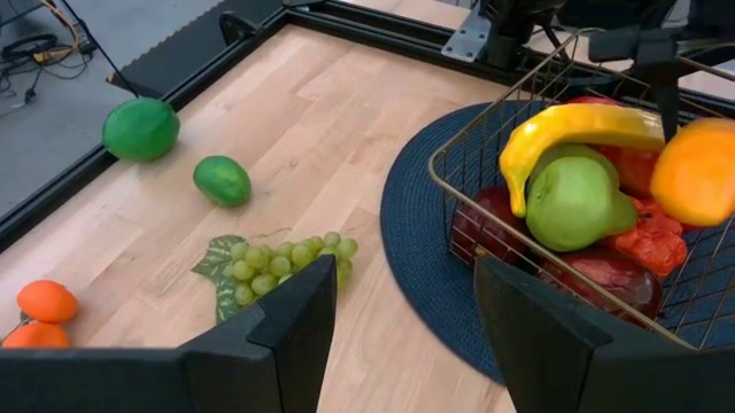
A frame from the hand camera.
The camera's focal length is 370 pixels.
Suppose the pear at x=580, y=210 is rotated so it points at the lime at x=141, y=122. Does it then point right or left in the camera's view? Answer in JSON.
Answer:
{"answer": "left"}
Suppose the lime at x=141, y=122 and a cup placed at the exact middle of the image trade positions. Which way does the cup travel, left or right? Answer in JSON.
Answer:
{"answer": "left"}
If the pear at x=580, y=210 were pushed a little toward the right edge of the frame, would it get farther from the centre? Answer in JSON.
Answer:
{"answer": "yes"}
